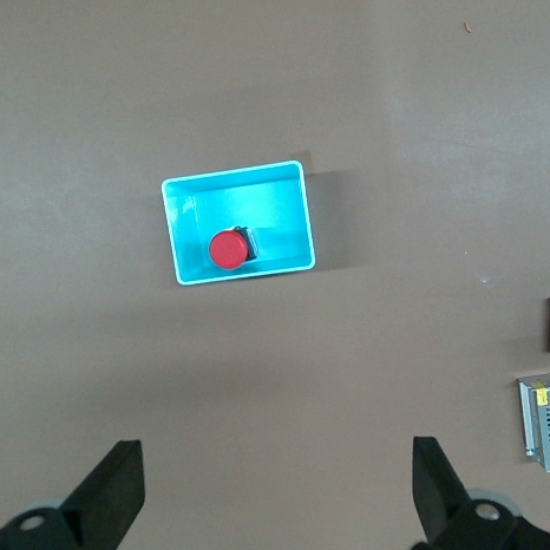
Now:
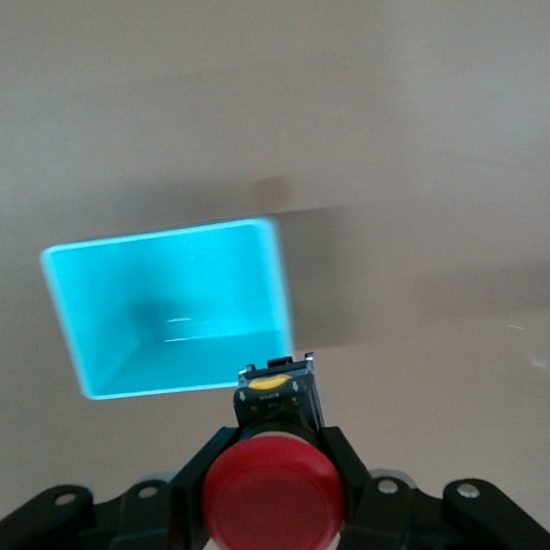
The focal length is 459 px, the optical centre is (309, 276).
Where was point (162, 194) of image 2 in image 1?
[231, 162]
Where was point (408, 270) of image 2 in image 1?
[392, 213]
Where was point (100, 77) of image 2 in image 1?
[198, 89]
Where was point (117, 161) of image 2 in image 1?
[203, 140]
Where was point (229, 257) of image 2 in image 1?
[273, 205]
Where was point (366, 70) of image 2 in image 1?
[362, 85]
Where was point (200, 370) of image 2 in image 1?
[254, 269]
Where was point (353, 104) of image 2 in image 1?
[354, 105]
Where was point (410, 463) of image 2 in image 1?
[398, 360]
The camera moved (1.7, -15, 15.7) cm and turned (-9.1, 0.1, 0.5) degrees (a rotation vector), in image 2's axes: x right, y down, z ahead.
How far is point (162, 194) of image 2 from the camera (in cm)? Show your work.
In image 1: (231, 162)
Lens distortion: small
Without the rotation = (231, 162) rotated by (9.1, -0.1, -0.5) degrees = (225, 81)
Parallax in y = 81 - 194 = -113 px
Pixels from centre = 81 - 276 = -195 px
Depth = (focal length × move down - pixels from centre × move ahead) / parallax = (459 × (-15) - (-195) × 15.7) / (-113) = (-6885 - (-3061.5)) / (-113) = -3823.5 / (-113) = 33.8 cm
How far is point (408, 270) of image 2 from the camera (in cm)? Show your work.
In image 1: (392, 213)
Lens distortion: small
Without the rotation = (392, 213) rotated by (9.1, -0.1, -0.5) degrees = (393, 136)
Parallax in y = 136 - 270 = -134 px
Pixels from centre = 136 - 276 = -140 px
Depth = (focal length × move down - pixels from centre × move ahead) / parallax = (459 × (-15) - (-140) × 15.7) / (-134) = (-6885 - (-2198)) / (-134) = -4687 / (-134) = 35.0 cm
